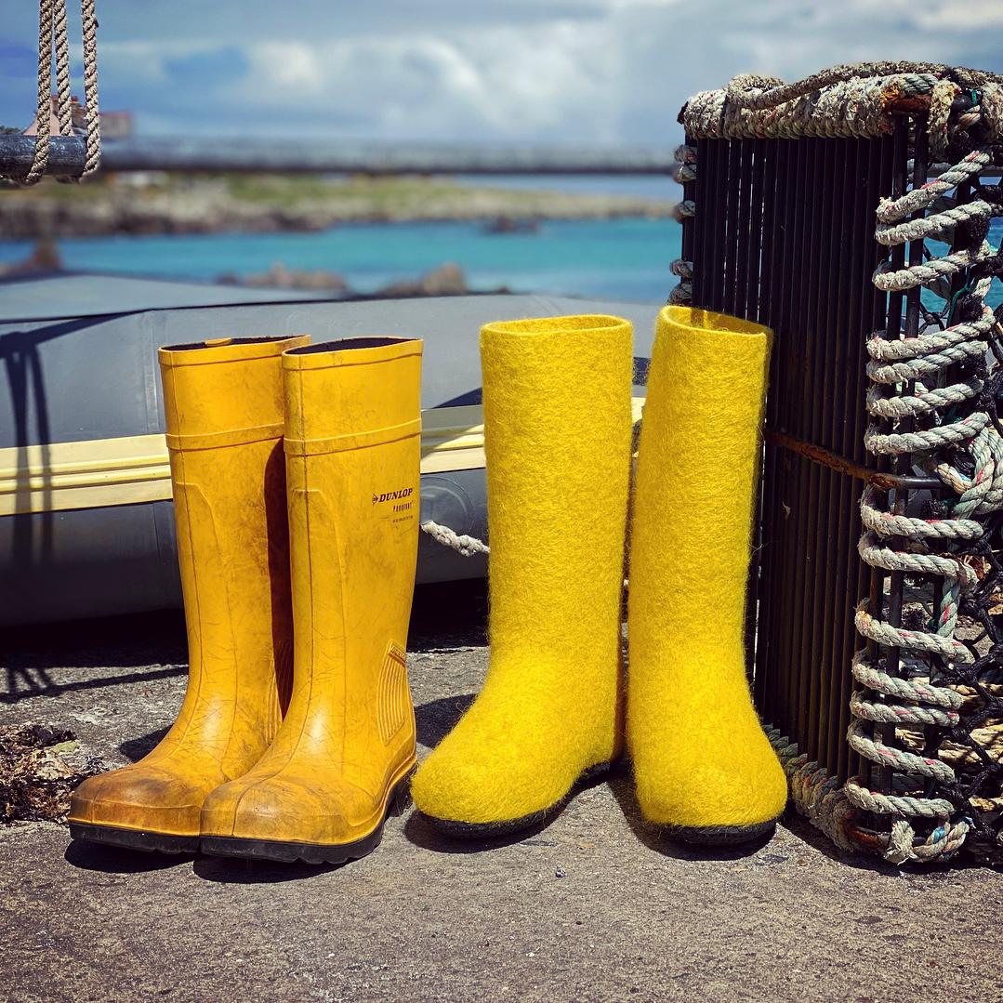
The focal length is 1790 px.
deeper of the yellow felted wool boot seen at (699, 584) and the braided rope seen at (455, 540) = braided rope
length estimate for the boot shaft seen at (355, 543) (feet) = 1
